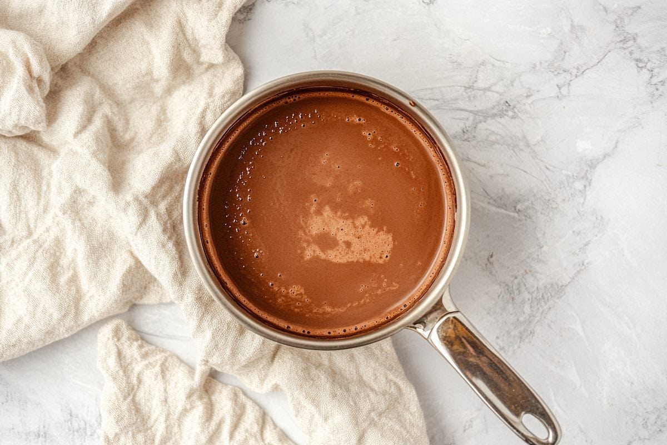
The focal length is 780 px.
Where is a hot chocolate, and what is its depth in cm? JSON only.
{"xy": [326, 212], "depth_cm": 45.4}
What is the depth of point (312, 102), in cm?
45.9
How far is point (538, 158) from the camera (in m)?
0.501
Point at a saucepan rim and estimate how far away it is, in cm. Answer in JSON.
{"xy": [344, 83], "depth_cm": 44.1}
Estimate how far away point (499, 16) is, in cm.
49.5
